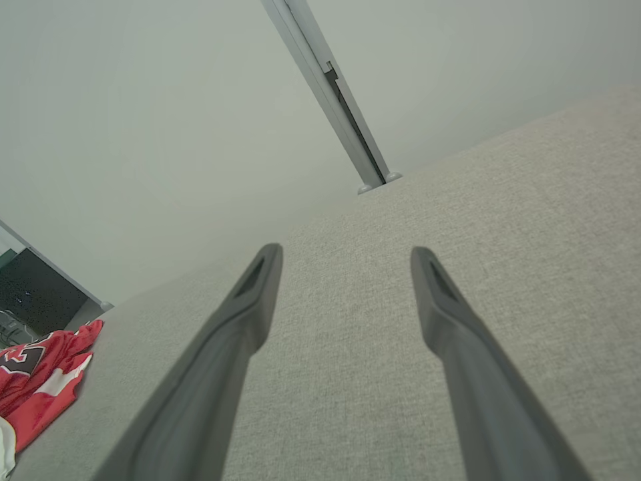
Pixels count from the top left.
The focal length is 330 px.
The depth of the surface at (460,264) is 9 in.
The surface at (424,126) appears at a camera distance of 25 in.
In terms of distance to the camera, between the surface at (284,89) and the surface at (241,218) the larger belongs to the surface at (241,218).
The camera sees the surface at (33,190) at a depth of 35 in.
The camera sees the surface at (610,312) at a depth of 6 in.
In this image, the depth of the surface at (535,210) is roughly 9 in.
